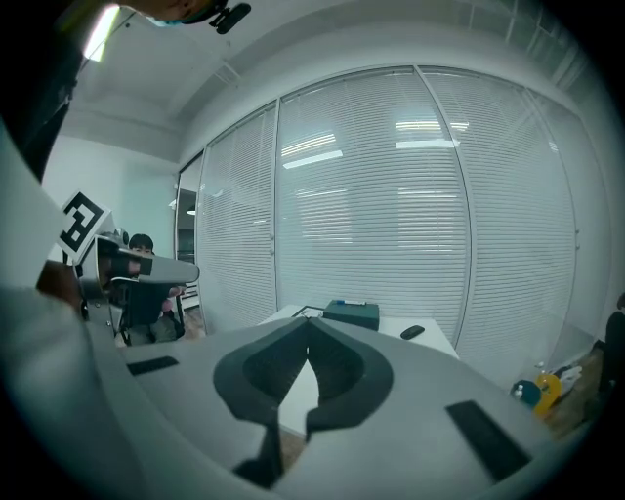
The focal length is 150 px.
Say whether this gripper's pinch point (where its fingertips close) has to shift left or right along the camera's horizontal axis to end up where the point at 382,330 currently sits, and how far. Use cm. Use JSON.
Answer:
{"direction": "right", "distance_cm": 28.7}

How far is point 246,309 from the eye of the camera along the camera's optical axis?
1026mm

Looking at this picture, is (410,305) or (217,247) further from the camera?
(217,247)

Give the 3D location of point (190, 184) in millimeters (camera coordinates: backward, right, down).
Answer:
(-1757, -1825, -943)

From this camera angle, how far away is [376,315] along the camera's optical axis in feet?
1.758

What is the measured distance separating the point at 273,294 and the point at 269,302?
79mm

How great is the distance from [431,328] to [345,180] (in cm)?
79.6

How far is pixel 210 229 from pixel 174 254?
1227 millimetres

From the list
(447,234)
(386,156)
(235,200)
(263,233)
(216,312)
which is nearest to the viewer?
(447,234)

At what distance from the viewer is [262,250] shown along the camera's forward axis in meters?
0.947

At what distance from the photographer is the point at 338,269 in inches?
29.36

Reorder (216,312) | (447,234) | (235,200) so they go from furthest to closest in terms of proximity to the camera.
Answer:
(216,312), (235,200), (447,234)

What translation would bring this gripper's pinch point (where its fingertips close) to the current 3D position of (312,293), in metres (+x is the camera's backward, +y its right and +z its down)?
(-0.702, 0.008, 0.213)

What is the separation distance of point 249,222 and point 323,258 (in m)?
0.602

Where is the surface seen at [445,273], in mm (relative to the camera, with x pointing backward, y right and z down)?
(-530, 612, 126)

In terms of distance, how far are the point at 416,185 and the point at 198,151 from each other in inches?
89.49

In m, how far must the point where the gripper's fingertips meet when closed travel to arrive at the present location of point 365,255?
0.641

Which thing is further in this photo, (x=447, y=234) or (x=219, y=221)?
(x=219, y=221)

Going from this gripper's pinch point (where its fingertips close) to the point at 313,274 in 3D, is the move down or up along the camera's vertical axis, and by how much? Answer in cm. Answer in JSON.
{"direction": "down", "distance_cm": 10.4}

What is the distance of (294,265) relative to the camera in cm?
85.3

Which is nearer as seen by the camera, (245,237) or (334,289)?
(334,289)

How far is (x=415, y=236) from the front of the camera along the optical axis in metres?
0.592

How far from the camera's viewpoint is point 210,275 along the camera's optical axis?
4.035 feet

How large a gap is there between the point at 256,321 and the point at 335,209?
95.4 centimetres

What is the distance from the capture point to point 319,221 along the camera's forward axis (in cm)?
78.7

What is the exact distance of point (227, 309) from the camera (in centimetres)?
113.5

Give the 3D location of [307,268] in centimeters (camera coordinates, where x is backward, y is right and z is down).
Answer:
(-82.0, -2.6, 12.2)
